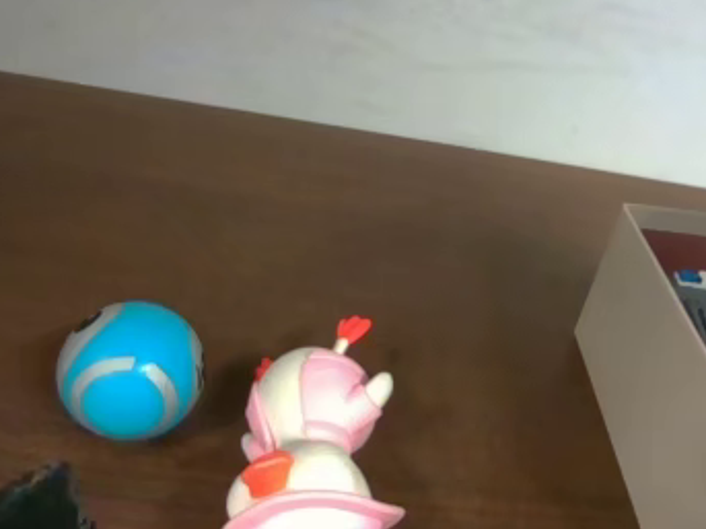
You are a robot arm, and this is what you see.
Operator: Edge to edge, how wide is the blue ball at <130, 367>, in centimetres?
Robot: 5.6 centimetres
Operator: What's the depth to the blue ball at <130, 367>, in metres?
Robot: 0.264 metres
